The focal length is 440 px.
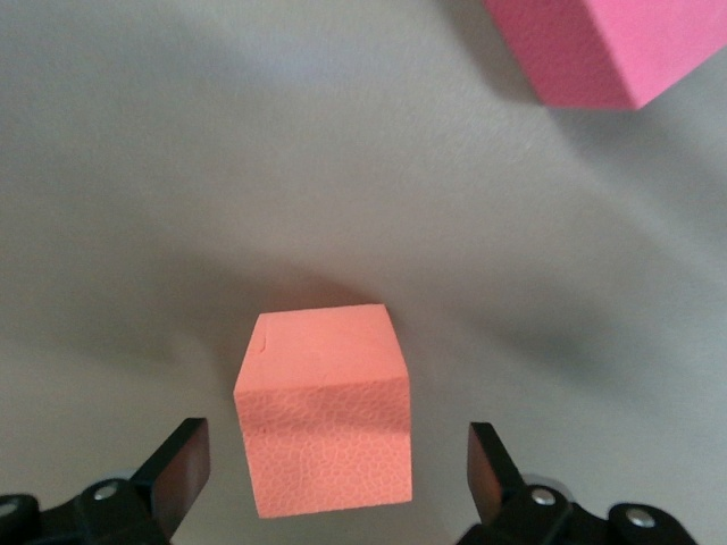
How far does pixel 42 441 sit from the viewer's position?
0.214 m

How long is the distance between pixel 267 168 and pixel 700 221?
19.9 centimetres

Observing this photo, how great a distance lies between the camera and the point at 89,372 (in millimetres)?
203

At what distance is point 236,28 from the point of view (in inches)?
6.30

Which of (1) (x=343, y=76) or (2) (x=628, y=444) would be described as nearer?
(1) (x=343, y=76)

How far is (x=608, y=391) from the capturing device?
0.768 ft

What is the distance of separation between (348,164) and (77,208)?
0.111 metres

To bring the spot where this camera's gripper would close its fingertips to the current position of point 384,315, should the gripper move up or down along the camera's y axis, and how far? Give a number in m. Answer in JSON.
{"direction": "up", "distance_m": 0.046}

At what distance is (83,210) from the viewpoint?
0.177 meters

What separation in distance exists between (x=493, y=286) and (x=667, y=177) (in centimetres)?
9.0

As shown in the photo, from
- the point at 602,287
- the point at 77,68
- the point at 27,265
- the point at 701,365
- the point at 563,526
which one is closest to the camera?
the point at 563,526

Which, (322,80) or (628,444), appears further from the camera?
(628,444)

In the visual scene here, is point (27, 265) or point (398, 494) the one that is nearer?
point (398, 494)

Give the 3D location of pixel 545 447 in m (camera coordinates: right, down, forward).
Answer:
(0.100, 0.095, 0.244)

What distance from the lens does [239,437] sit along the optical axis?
22.3cm

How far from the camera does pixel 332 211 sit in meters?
0.187

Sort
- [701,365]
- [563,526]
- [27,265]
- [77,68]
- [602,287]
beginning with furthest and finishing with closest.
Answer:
[701,365], [602,287], [27,265], [77,68], [563,526]

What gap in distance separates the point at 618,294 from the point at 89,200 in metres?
0.241

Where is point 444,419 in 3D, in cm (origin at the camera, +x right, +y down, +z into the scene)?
(4.1, 7.5, 23.0)

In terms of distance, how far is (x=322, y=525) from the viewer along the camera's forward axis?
0.819 feet

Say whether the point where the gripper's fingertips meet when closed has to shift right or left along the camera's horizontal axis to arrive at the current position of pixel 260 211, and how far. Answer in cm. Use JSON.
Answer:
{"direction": "left", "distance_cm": 3.4}

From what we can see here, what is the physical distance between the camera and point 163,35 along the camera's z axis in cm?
15.9

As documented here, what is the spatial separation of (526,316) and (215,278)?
0.146 metres

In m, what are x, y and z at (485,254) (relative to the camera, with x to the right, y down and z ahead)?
(0.054, -0.010, 0.200)

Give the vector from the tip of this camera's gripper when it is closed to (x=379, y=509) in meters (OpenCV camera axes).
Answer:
(0.018, 0.070, 0.085)

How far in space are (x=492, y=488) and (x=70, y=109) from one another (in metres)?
0.195

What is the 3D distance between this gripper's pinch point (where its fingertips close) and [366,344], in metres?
0.038
